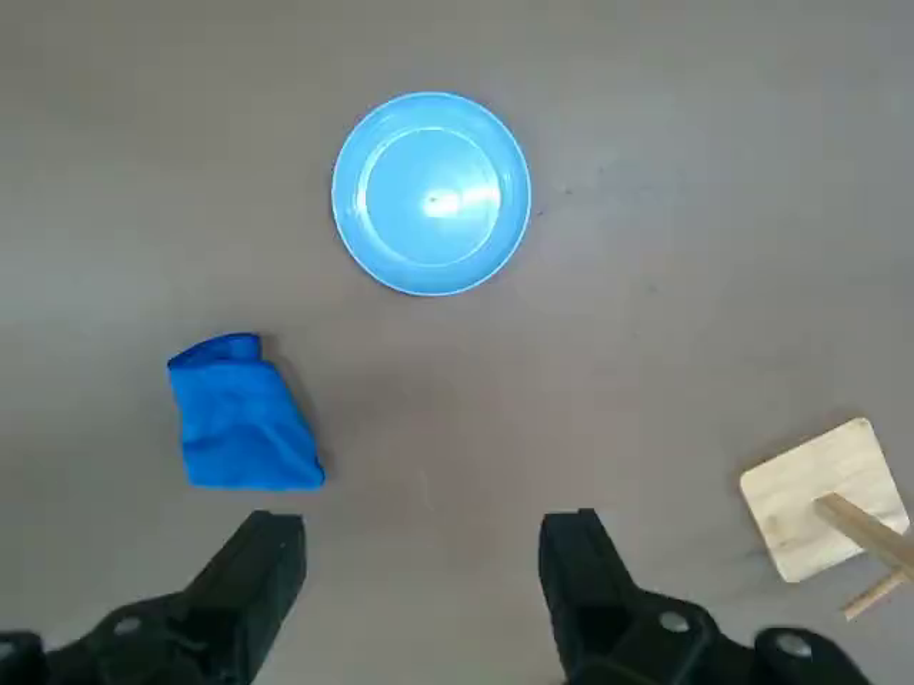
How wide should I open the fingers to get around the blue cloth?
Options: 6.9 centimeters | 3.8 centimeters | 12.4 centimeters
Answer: 12.4 centimeters
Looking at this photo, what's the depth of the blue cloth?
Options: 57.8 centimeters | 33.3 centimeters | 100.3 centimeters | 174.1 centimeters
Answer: 57.8 centimeters
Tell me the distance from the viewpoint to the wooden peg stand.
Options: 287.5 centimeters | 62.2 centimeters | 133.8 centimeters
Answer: 62.2 centimeters
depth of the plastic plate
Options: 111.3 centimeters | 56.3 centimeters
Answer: 56.3 centimeters
